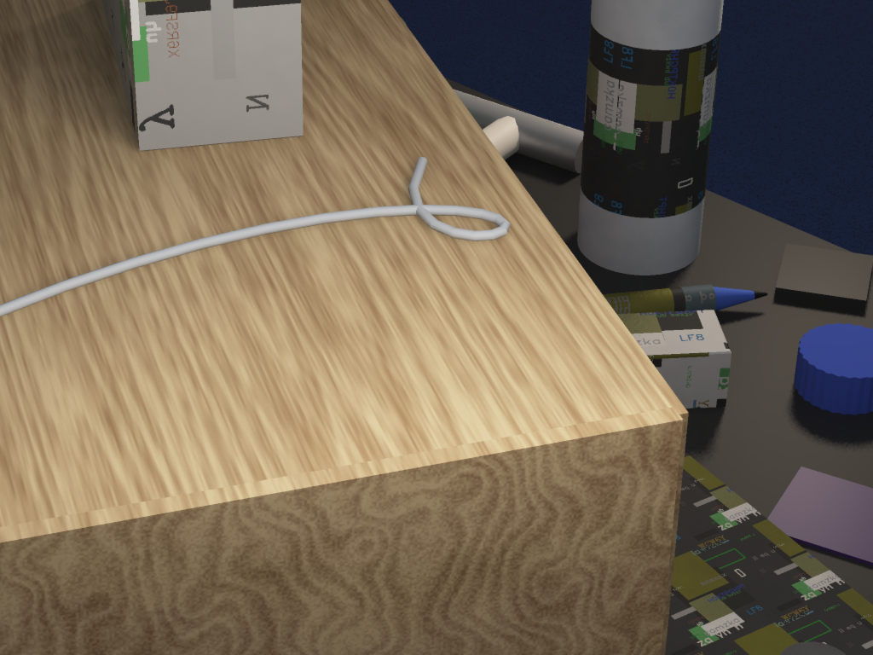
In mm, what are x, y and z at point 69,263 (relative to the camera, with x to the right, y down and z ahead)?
(-128, -22, 756)

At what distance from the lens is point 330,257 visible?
76.2 centimetres

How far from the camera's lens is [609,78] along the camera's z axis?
125.5 centimetres

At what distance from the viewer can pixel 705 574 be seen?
3.468ft

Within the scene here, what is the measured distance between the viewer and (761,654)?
1009mm

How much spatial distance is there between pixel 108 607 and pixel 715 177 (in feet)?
7.455

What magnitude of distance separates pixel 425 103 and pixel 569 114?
215.6 cm

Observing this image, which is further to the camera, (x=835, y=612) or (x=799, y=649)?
(x=835, y=612)

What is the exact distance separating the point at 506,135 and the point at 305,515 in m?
0.788

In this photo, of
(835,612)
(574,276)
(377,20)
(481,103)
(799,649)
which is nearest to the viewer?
(574,276)

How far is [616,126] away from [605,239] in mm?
77

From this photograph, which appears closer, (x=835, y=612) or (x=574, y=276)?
(x=574, y=276)

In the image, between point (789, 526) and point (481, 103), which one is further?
point (481, 103)

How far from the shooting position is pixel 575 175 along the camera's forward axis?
141.8 centimetres

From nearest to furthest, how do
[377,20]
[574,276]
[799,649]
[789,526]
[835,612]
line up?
[574,276] → [799,649] → [377,20] → [835,612] → [789,526]

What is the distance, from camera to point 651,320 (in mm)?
1203

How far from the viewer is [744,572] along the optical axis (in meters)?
1.059

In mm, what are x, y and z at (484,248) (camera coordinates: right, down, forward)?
(17, -28, 769)

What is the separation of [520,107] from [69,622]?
7.917 ft

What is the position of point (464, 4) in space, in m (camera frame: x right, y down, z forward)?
(0.042, -0.491, 3.301)

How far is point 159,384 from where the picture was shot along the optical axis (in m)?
0.694

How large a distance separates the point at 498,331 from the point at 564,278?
0.042 meters

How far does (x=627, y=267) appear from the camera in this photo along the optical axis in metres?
1.312
